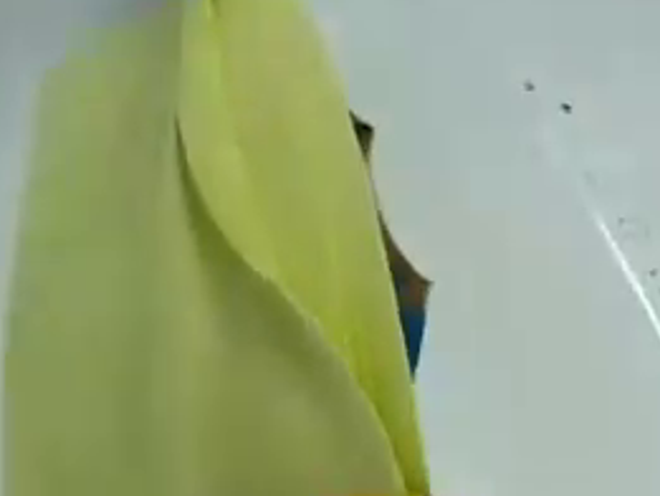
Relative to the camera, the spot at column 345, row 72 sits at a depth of 38.0 centimetres.
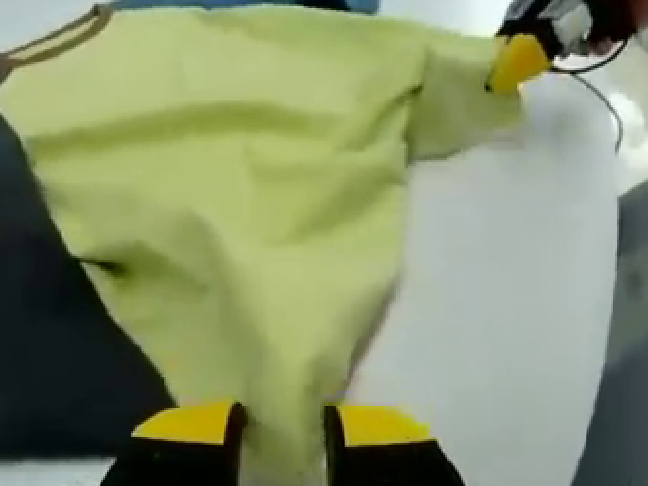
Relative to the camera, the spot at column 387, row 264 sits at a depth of 19.0 centimetres.
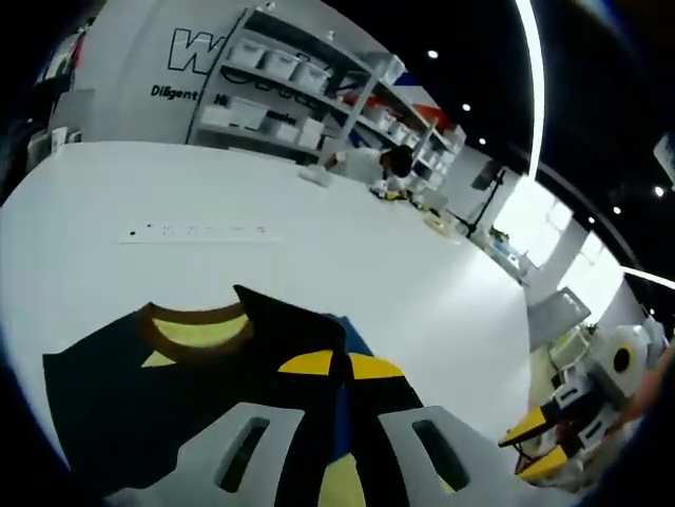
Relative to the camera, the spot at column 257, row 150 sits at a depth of 221.4 centimetres.
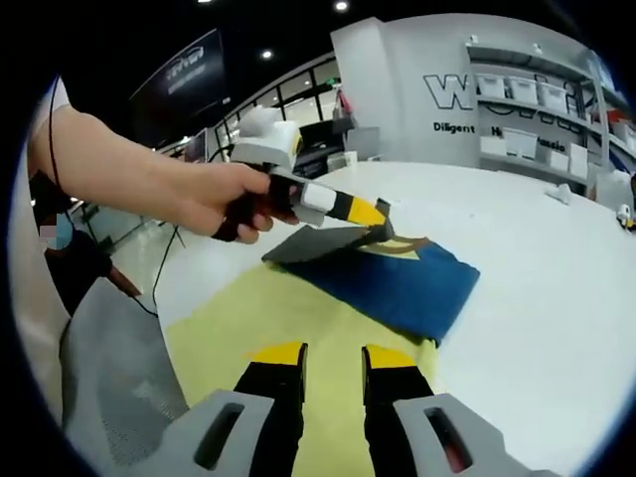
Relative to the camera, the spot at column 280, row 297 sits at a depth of 31.1 centimetres.
